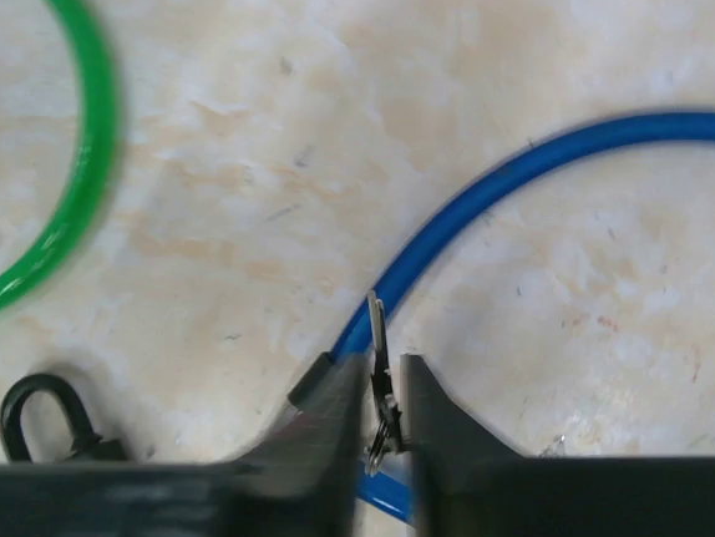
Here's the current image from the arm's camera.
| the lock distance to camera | 22.4 cm. |
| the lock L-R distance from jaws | Left by 12.6 cm. |
